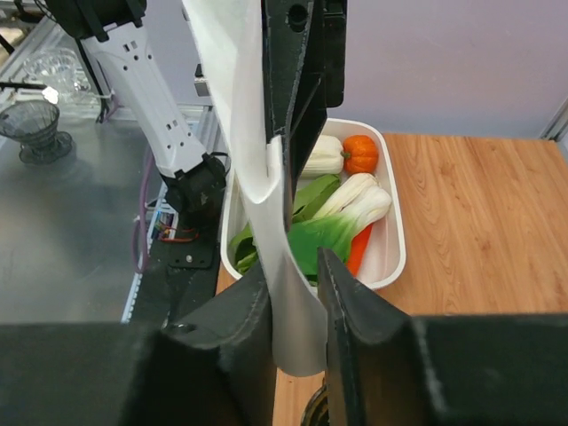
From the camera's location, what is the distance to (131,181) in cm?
73.6

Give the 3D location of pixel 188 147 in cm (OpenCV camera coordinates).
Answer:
(-13.4, -9.2, 54.5)

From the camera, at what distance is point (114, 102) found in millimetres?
851

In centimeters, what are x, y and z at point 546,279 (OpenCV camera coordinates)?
(44.7, 11.3, 62.1)

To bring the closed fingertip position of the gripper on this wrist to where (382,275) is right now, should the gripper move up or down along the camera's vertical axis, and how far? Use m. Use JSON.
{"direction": "down", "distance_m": 0.082}

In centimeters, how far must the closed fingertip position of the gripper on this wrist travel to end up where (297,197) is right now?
50.0

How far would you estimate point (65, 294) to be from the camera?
23.62 inches

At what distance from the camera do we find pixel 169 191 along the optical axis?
0.57 m

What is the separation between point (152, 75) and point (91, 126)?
41.7cm

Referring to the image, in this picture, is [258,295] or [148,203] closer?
[258,295]

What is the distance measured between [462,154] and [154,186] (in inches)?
24.93

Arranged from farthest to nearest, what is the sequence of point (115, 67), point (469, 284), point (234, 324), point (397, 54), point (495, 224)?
point (397, 54)
point (495, 224)
point (469, 284)
point (115, 67)
point (234, 324)

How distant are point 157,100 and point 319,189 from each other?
0.996ft

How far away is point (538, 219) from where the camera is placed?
695 millimetres

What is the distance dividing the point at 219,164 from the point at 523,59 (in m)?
0.64

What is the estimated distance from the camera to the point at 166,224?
0.68 m

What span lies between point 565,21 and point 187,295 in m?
0.82

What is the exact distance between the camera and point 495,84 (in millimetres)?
774

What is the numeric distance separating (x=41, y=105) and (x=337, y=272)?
0.82 meters

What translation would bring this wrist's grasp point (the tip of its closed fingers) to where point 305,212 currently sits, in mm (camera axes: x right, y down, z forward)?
(34, -18, 481)

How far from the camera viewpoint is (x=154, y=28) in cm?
73.5

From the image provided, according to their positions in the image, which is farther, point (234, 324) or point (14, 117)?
point (14, 117)

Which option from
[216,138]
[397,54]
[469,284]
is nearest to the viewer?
[469,284]

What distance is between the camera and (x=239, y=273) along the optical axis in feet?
1.89

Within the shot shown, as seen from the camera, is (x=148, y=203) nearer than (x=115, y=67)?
No

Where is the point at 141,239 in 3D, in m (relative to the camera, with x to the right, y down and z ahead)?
(-0.240, 0.044, 0.658)

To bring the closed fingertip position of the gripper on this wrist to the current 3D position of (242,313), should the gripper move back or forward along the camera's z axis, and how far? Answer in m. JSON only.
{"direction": "back", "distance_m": 0.067}
